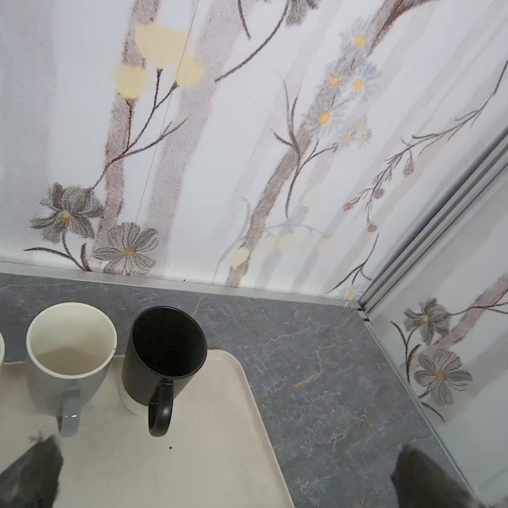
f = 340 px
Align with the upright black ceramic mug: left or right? left
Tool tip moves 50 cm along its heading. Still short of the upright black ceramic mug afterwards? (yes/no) no
